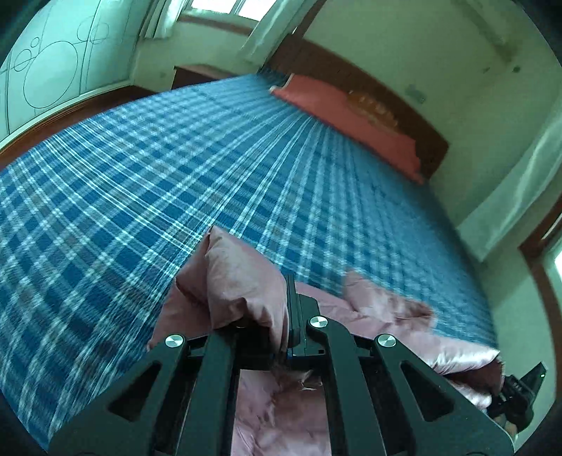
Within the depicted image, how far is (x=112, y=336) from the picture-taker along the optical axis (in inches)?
5.21

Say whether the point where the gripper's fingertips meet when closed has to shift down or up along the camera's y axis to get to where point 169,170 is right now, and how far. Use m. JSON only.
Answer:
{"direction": "up", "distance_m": 0.125}

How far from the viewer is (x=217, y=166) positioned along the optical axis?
36.0cm

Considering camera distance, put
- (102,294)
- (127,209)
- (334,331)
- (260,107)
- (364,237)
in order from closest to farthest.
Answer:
1. (334,331)
2. (102,294)
3. (127,209)
4. (364,237)
5. (260,107)

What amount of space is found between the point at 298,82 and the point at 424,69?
1042mm

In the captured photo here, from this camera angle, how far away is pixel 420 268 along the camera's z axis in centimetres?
46.0

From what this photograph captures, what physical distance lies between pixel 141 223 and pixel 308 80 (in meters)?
1.393

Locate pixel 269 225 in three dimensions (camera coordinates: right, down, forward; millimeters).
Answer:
(-16, -5, 324)

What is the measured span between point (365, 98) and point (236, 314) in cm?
133.4

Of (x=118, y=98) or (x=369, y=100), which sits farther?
(x=118, y=98)

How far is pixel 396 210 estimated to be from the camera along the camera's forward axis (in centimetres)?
62.9

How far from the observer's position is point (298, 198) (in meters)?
0.405

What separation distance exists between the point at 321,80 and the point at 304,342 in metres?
1.589

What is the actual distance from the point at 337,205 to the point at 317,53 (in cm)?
136.9

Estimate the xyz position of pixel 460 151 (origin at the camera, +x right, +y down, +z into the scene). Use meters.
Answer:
(1.413, -0.611, 1.196)

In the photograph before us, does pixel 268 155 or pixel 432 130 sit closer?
pixel 268 155

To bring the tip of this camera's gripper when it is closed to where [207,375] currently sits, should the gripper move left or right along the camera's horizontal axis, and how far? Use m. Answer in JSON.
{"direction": "left", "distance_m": 0.022}

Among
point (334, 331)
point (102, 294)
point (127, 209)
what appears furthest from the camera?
point (127, 209)

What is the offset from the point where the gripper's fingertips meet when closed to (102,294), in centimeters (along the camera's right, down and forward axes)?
(-16.9, 2.8, 1.9)

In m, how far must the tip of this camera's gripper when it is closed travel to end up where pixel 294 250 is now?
0.183

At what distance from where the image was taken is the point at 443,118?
1.225 m

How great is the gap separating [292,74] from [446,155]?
1.368 metres

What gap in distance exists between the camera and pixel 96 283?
5.95 inches

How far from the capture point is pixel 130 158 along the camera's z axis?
0.896ft

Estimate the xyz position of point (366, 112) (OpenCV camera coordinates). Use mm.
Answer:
(478, -650, 1028)

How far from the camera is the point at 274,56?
119.0cm
